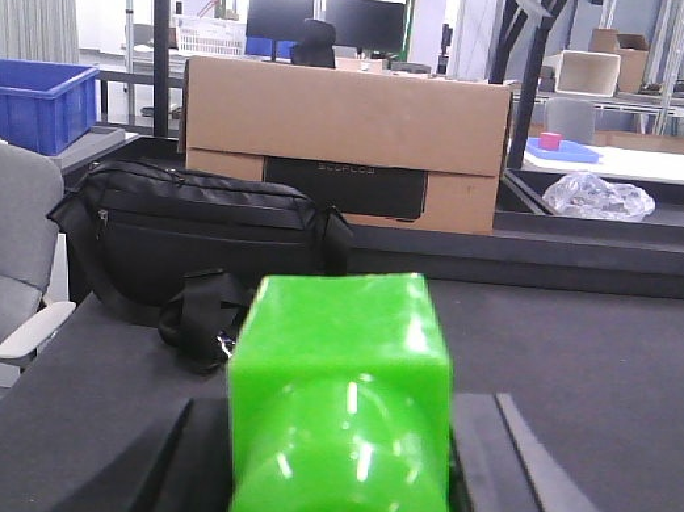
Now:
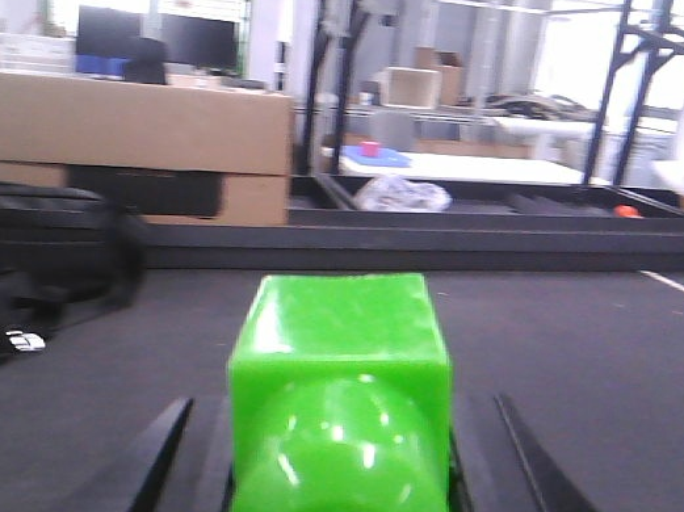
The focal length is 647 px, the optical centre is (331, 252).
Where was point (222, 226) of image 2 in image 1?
[423, 230]
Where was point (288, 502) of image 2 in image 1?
moved
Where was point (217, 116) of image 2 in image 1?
[427, 108]
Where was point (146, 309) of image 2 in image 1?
hidden
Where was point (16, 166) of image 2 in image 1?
[218, 156]
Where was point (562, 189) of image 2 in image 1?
out of view
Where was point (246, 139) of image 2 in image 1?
[456, 135]
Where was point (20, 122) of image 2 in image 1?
[226, 111]
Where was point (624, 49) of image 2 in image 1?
out of view
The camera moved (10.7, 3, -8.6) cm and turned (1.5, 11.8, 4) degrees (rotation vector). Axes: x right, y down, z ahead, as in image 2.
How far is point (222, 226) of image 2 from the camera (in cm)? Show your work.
Same point in image 1: (423, 230)
Lens distortion: small
Corrected for the turn = (423, 230) rotated by (-1.5, -11.8, -4) degrees = (288, 245)
Parallax in x = 288 - 222 = 66 px
Pixels from centre = 288 - 331 = -43 px
Depth = (focal length · move right - pixels from centre · move ahead) / parallax = (647 · 10.7 - (-43) · (-8.6)) / 66 = (6922.9 - 369.8) / 66 = 6553.1 / 66 = 99.3 cm
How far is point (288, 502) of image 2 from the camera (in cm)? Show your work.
Same point in image 1: it moved, so can't triangulate
Depth by eye ≈ 8.3 cm
